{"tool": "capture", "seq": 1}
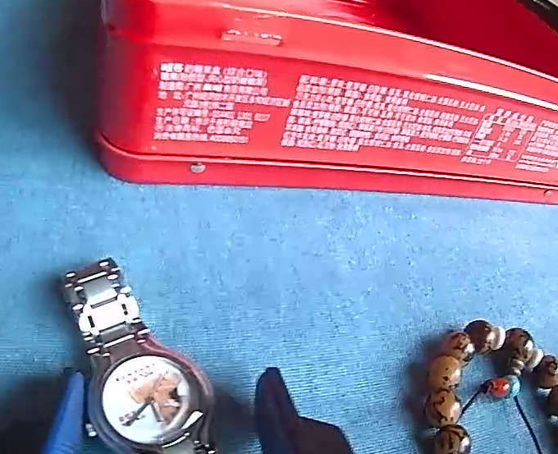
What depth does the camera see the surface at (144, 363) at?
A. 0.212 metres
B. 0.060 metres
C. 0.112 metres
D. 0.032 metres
C

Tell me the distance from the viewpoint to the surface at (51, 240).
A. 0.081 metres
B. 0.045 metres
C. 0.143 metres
C

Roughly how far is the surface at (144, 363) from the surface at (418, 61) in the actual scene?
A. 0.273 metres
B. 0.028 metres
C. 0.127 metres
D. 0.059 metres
C

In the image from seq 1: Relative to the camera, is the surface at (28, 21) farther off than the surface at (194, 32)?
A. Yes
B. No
A

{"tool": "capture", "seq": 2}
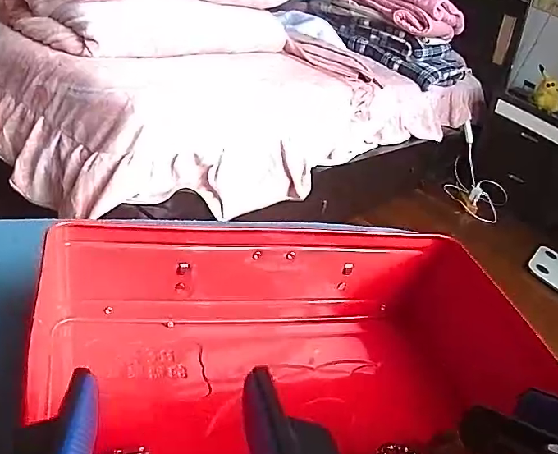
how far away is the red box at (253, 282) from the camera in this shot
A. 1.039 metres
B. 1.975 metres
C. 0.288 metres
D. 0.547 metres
C

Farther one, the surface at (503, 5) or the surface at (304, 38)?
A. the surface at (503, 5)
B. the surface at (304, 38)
A

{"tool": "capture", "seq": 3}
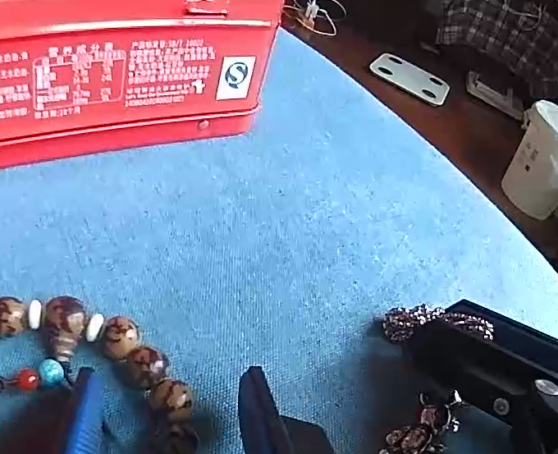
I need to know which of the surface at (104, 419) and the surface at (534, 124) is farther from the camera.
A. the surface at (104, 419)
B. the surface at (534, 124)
B

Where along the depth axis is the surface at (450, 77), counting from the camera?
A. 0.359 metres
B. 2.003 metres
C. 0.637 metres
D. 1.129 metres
B

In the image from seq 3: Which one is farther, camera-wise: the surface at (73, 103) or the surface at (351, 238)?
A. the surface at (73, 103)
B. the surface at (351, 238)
B

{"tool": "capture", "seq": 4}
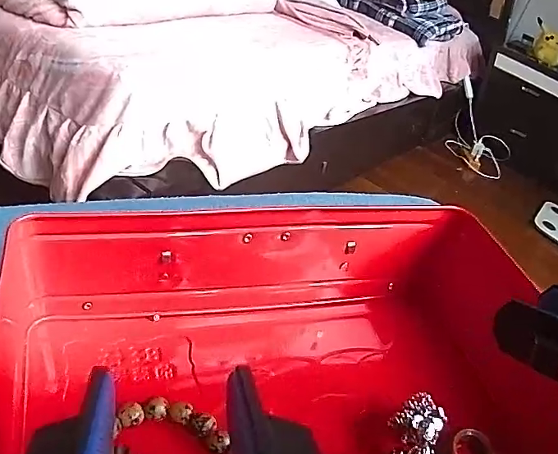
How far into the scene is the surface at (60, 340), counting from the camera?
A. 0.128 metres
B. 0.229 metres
B

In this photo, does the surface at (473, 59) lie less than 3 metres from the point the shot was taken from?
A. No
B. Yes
B

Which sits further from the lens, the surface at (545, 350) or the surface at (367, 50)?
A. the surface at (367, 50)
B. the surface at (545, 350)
A

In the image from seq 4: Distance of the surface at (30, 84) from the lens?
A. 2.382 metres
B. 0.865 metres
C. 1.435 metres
B

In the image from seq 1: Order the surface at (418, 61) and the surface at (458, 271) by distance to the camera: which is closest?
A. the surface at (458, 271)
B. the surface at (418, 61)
B

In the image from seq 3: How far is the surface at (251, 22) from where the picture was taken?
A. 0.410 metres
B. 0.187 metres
B

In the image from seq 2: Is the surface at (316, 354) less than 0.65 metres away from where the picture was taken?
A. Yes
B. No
A

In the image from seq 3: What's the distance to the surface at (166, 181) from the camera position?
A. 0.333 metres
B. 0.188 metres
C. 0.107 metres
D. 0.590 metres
B

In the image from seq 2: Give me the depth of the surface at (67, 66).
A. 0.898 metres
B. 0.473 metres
A

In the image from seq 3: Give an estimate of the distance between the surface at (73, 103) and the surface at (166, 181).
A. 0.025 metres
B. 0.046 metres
B

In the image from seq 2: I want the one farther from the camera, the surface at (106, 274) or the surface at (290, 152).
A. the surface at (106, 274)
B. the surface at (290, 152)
B

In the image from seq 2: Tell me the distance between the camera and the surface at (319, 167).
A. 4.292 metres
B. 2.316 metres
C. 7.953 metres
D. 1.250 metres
D

